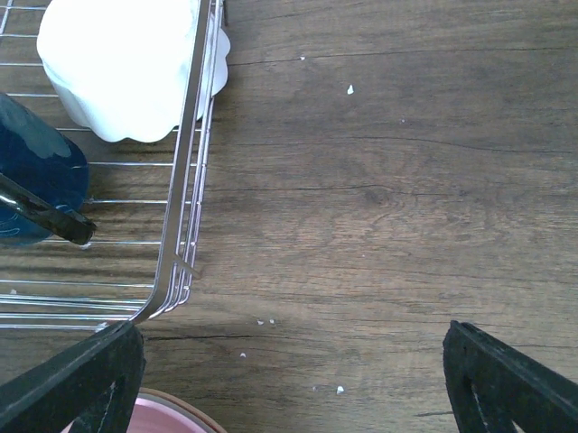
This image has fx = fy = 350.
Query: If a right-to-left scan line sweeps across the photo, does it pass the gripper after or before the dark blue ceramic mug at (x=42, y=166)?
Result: before
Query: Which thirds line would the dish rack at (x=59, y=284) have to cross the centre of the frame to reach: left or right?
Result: right
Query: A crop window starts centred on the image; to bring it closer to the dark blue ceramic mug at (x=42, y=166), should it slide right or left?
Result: left
